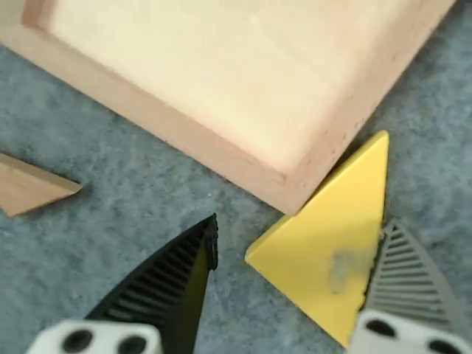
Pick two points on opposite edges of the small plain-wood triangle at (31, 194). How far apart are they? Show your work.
Real size ≈ 2.0 cm
Edge pixels: (24, 212), (41, 169)
Size in the image = √((41 − 24)² + (212 − 169)²) = 46 px
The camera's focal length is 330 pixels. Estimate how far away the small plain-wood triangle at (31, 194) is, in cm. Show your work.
Distance = focal length × real size ÷ size in the image = 330 × 2.0 ÷ 46 = 14.3 cm
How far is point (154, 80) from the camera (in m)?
0.117
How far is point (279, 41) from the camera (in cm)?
10.5
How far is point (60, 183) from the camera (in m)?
0.134
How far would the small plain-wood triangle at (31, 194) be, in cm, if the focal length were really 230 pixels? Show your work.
Distance = focal length × real size ÷ size in the image = 230 × 2.0 ÷ 46 = 10.0 cm
